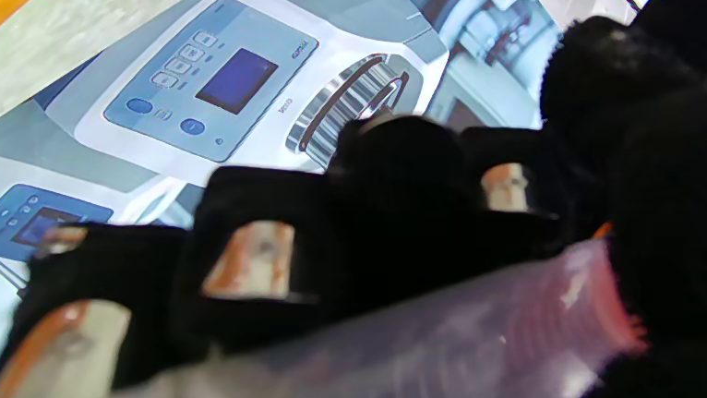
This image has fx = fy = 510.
the surface at [470, 41] camera range: 46.5 inches
the surface at [497, 58] distance from viewpoint: 48.4 inches
closest between the surface at [9, 177] and the surface at [236, 353]: The surface at [236, 353]
the surface at [23, 179] distance from viewpoint: 21.8 inches
the surface at [429, 334] or the surface at [28, 215] in front: The surface at [429, 334]
distance from the surface at [470, 41] to the surface at [429, 334]: 47.6 inches
